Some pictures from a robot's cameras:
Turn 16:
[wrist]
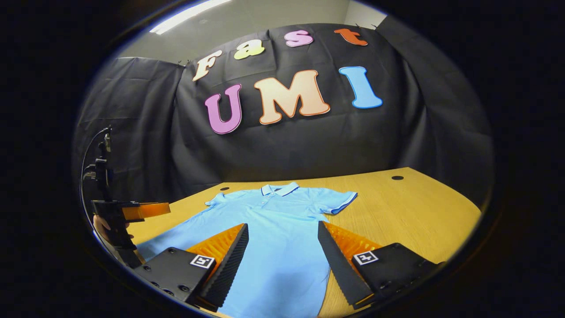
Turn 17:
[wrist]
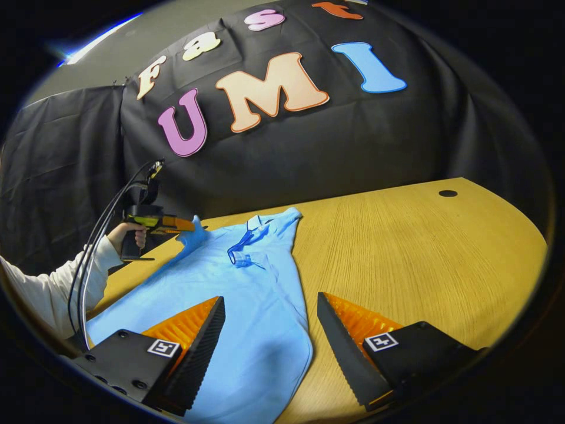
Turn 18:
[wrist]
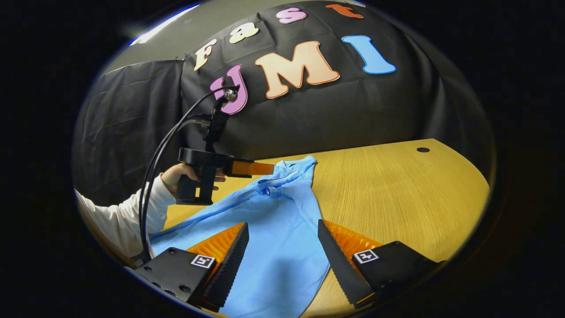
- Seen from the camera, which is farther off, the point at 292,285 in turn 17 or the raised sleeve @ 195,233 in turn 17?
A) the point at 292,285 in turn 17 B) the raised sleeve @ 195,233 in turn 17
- B)
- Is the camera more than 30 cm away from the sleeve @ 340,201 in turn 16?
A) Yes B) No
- A)
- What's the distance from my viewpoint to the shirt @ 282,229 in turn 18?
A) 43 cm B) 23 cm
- B)
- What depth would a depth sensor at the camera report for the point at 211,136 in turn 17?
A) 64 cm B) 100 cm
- A)
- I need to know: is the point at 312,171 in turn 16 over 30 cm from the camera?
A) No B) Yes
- B)
